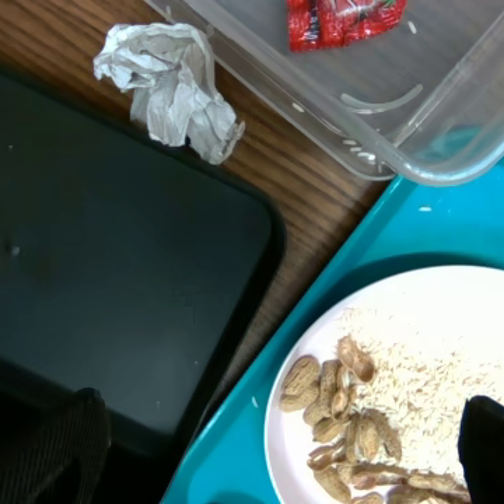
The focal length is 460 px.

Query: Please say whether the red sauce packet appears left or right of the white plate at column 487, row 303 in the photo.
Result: left
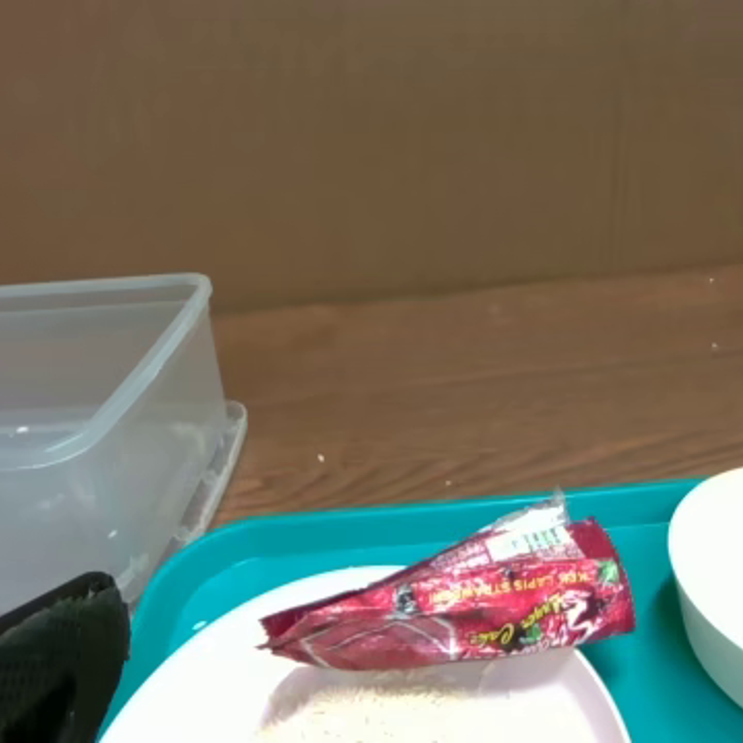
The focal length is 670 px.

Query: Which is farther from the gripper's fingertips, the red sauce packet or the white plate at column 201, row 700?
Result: the white plate
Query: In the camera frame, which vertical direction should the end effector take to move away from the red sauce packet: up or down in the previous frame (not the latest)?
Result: down
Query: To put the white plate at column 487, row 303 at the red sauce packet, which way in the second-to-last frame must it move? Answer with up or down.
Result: up
